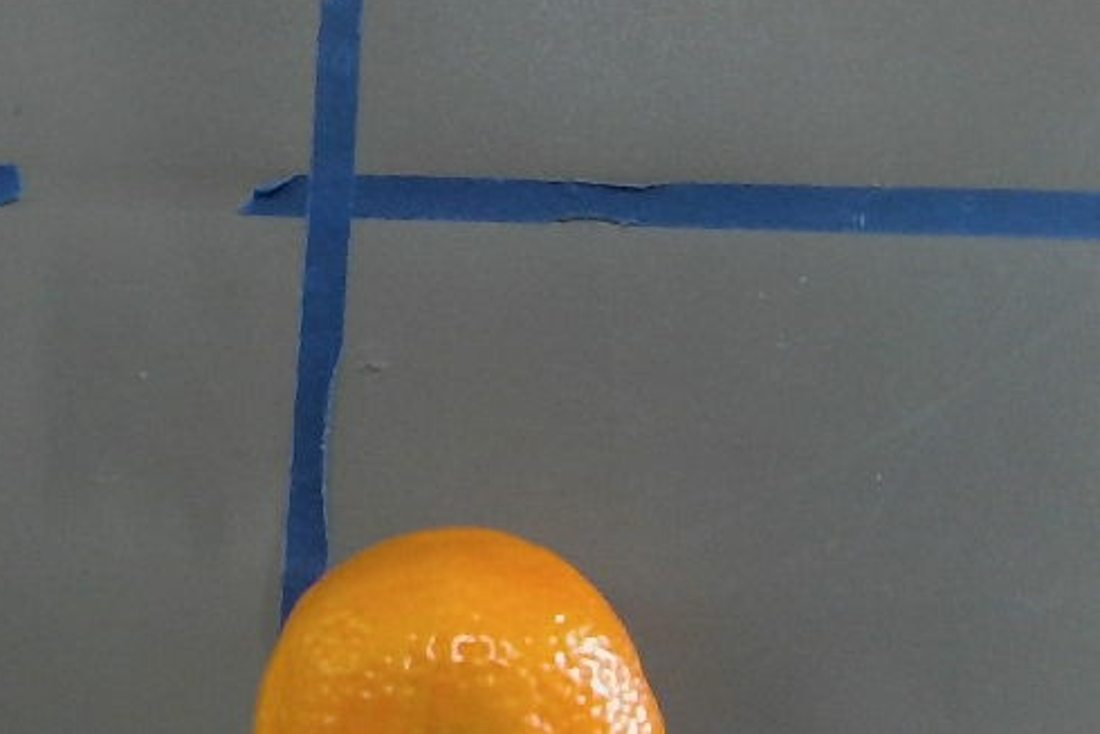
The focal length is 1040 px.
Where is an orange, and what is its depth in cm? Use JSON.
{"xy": [456, 652], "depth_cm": 17.0}
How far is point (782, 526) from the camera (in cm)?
21.7
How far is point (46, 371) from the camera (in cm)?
23.6
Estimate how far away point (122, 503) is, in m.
0.231
